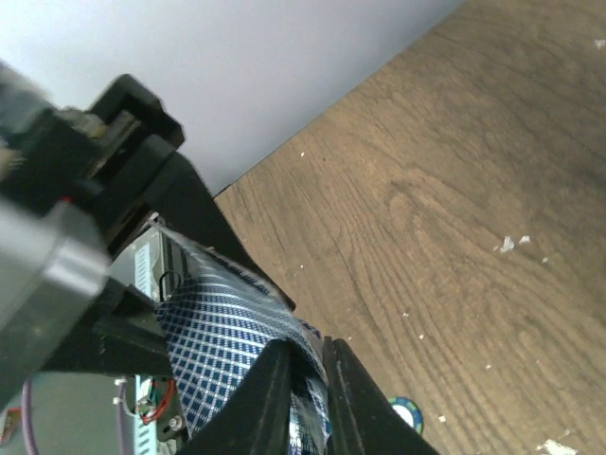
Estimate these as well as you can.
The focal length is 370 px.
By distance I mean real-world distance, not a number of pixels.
Question: How far is pixel (54, 194) to pixel (393, 122)?
Answer: roughly 480 mm

Question: I'd like to know which is nearer the camera: pixel (571, 119) or pixel (294, 260).
Answer: It looks like pixel (571, 119) is nearer.

Question: How far into the scene is pixel (54, 194), counting from the camera?
Answer: About 61 mm from the camera.

Question: In this image, which is closer: pixel (313, 146) or pixel (538, 268)?
Answer: Should be pixel (538, 268).

Question: Report the depth value at pixel (499, 37).
Answer: The camera is 463 mm from pixel (499, 37).

Question: Along the viewing direction, how far away is pixel (393, 122)?
Answer: About 492 mm from the camera.

Question: Quick check: how far is pixel (294, 260) from pixel (571, 119)?
Answer: 332 mm

Question: How far is pixel (313, 146) from pixel (538, 268)?
Answer: Roughly 344 mm in a straight line.

